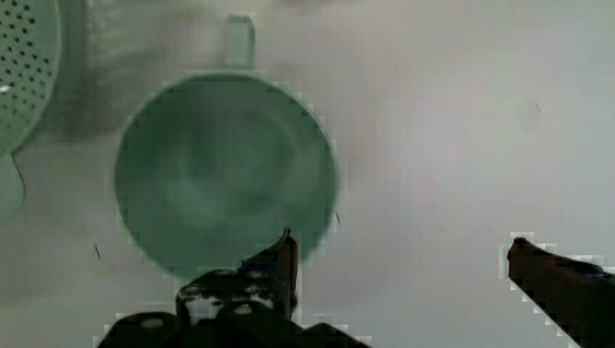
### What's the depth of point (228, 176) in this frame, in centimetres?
roughly 31.2 cm

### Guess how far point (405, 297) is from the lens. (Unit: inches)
roughly 11.8 in

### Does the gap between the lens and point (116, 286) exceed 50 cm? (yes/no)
no

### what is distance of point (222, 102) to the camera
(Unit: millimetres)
roughly 301 mm

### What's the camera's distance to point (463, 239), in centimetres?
roughly 30.6 cm

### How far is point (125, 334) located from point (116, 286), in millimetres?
roughly 252 mm

